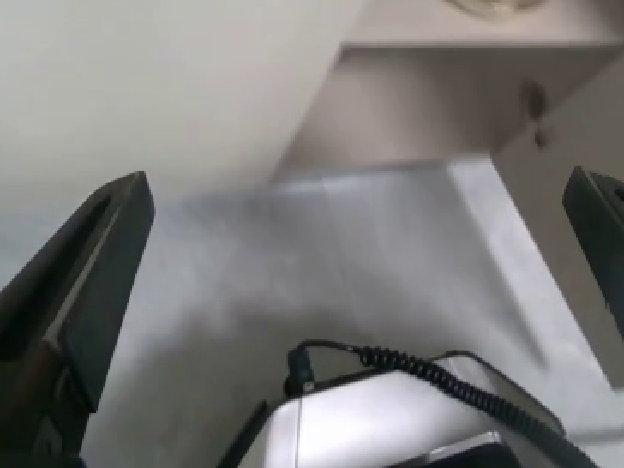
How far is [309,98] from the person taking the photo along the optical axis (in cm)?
53.3

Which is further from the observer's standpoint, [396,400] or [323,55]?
[396,400]

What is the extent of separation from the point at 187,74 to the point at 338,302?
0.475 metres

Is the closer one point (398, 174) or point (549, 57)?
point (549, 57)

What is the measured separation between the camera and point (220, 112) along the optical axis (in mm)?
517

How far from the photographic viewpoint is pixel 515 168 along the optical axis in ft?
2.730

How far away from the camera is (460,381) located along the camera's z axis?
0.587 metres

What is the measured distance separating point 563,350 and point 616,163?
14.68 inches

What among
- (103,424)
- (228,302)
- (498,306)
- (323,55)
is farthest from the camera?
(498,306)

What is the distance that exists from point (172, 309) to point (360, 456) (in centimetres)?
33.4

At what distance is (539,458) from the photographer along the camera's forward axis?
0.589m

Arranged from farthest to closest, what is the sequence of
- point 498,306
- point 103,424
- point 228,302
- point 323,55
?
1. point 498,306
2. point 228,302
3. point 103,424
4. point 323,55

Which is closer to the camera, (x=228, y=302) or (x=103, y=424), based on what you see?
(x=103, y=424)

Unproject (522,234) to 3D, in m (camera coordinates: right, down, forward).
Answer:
(0.368, 0.000, 0.978)

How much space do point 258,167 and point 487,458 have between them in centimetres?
40.7

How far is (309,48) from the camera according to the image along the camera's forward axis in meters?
0.451

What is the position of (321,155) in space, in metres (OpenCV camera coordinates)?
(0.013, -0.107, 0.762)

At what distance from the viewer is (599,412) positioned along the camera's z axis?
0.903 m

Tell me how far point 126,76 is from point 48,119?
0.081 metres

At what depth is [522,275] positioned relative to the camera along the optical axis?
95.0 centimetres

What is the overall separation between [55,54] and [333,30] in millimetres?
202

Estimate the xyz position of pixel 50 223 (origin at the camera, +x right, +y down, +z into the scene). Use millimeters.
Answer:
(-341, -14, 735)

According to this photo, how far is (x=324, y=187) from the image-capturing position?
89.2 centimetres
